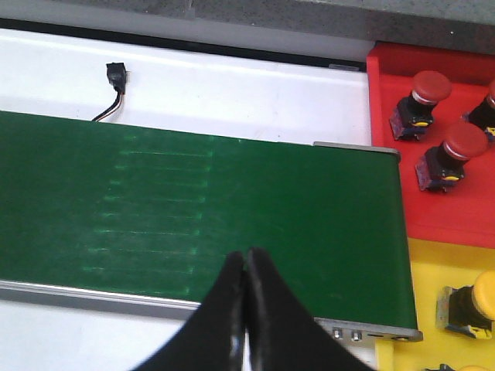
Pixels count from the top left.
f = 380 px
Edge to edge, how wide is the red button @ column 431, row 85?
roughly 3.5 cm
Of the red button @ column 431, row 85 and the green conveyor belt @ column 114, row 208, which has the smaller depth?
The green conveyor belt is closer to the camera.
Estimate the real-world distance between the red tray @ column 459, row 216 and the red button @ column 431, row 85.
I get 13.3 cm.
